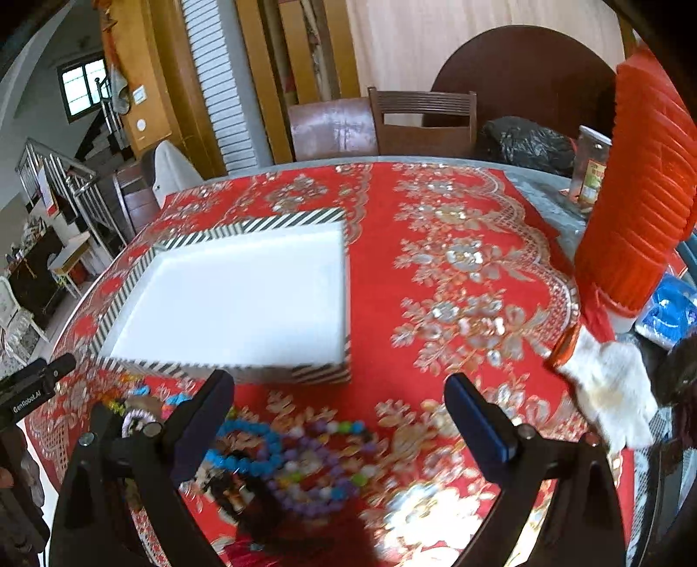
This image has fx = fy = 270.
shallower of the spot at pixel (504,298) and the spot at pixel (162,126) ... spot at pixel (504,298)
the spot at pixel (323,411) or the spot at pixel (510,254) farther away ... spot at pixel (510,254)
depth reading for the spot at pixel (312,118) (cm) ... 88.0
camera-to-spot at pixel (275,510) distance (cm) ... 13.8
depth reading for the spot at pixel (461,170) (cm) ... 47.2
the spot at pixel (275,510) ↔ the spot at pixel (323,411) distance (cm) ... 8.8
